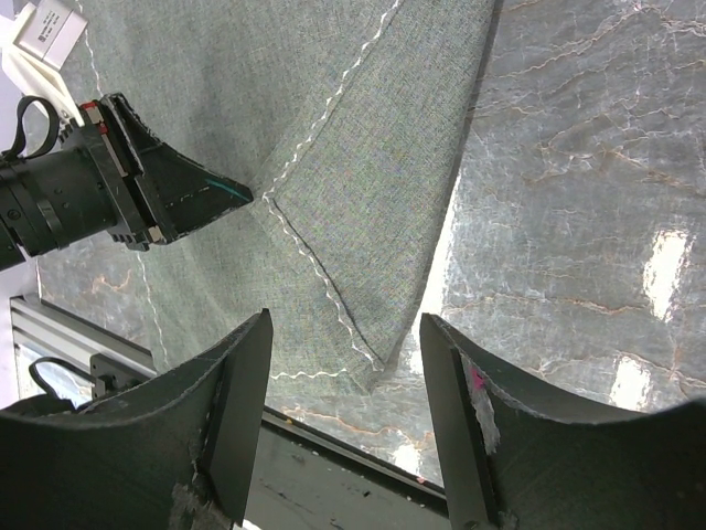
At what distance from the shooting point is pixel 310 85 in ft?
1.053

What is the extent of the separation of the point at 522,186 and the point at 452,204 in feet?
0.146

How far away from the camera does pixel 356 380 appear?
0.348 m

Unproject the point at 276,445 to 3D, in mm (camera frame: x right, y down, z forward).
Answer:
(-71, 170, 407)

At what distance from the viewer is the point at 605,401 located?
0.854 feet

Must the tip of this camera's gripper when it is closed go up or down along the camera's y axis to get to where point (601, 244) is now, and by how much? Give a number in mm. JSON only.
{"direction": "up", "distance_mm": 33}

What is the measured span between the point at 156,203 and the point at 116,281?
0.828ft

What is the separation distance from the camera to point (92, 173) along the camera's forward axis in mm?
268

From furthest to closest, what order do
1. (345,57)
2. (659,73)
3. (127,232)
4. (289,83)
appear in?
(289,83)
(345,57)
(127,232)
(659,73)

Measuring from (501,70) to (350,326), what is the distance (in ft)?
0.679

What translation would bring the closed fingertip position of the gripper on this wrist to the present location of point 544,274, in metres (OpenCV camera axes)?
(0.121, -0.016, 0.116)

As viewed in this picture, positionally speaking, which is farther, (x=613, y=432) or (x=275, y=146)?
(x=275, y=146)

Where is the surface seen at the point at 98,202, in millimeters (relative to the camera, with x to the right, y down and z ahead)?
(-161, -40, 272)

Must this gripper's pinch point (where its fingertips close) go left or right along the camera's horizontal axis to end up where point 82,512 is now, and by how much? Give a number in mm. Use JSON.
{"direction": "left", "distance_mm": 29}

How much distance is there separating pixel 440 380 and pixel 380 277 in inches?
8.06

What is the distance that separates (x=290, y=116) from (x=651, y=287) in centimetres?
26.9

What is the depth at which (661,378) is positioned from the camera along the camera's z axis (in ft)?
0.800

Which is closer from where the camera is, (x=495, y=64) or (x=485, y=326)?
(x=495, y=64)

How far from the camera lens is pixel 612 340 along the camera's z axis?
253 millimetres

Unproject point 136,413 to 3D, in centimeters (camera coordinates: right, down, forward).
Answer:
(-3.4, 2.4, 6.8)

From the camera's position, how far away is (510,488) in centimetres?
6.8

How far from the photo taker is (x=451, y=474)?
106 millimetres

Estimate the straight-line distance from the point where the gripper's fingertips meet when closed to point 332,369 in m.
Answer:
0.219

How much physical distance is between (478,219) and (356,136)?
105mm

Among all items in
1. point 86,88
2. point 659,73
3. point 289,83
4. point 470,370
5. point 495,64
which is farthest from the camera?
point 86,88

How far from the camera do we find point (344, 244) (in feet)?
1.086
